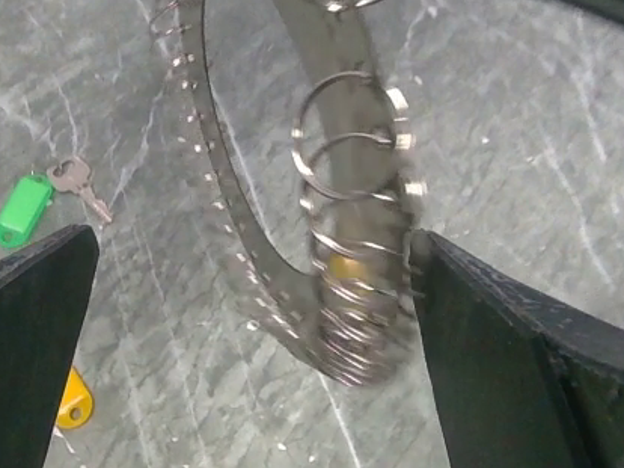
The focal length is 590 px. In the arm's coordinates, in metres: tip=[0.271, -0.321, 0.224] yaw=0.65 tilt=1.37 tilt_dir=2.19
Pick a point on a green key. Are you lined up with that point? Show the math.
Green key: at (23, 210)
Going straight down, the gripper lands at: (212, 383)
Gap right in the image: about -0.119 m
Gap up in the image: about 0.093 m
Image right, in the arm's axes = (cos(yaw), sin(yaw)) = (cos(0.65), sin(0.65)) = (0.796, 0.605)
Image up, in the arm's axes = (-sin(yaw), cos(yaw)) = (-0.605, 0.796)
Move = gap right * image right + gap up * image up = -0.119 * (0.796, 0.605) + 0.093 * (-0.605, 0.796) = (-0.151, 0.002) m
Target = tip + move = (0.271, -0.321) + (-0.151, 0.002) = (0.120, -0.319) m
Distance to move = sqrt((-0.151)^2 + 0.002^2) = 0.151 m
Lined up (within 0.02 m)? 0.151 >= 0.02, so no
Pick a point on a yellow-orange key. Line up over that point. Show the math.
Yellow-orange key: at (76, 406)
Going straight down, the gripper lands at: (212, 383)
Gap right in the image: about -0.071 m
Gap up in the image: about -0.015 m
Image right, in the arm's axes = (cos(yaw), sin(yaw)) = (cos(0.65), sin(0.65)) = (0.796, 0.605)
Image up, in the arm's axes = (-sin(yaw), cos(yaw)) = (-0.605, 0.796)
Move = gap right * image right + gap up * image up = -0.071 * (0.796, 0.605) + (-0.015) * (-0.605, 0.796) = (-0.047, -0.055) m
Target = tip + move = (0.271, -0.321) + (-0.047, -0.055) = (0.224, -0.376) m
Distance to move = sqrt((-0.047)^2 + (-0.055)^2) = 0.072 m
Lined up already (within 0.02 m)? 0.072 >= 0.02, so no
